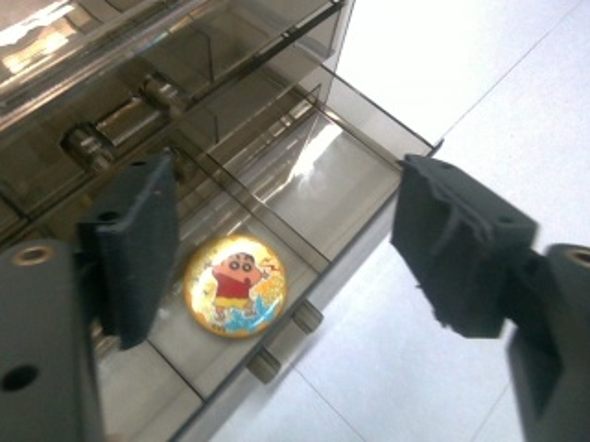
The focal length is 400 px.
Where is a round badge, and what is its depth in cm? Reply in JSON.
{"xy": [235, 277], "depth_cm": 17.3}
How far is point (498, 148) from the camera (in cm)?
21.9
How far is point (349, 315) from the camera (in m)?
0.173
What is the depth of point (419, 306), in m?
0.177
